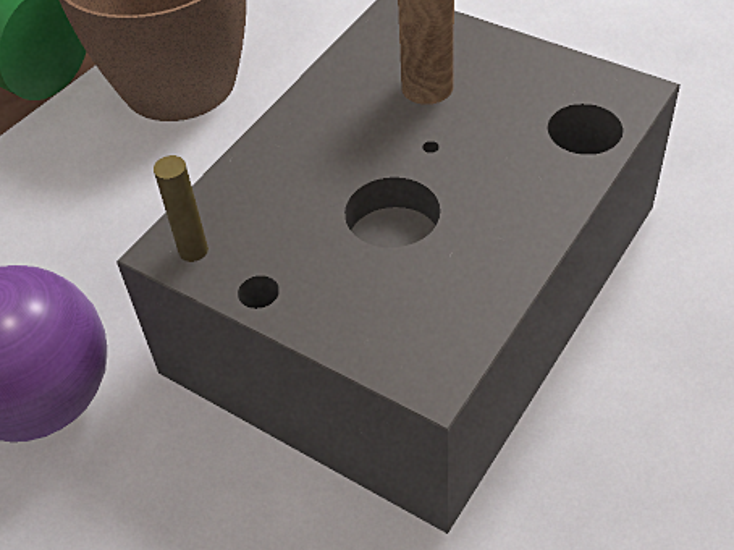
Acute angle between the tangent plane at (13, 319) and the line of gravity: 67 deg
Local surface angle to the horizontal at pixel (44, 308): 36 deg
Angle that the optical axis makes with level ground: 51 deg
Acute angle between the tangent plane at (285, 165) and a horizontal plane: 0 deg
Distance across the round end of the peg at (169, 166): 1cm
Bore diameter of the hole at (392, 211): 3cm
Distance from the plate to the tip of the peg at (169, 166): 4cm
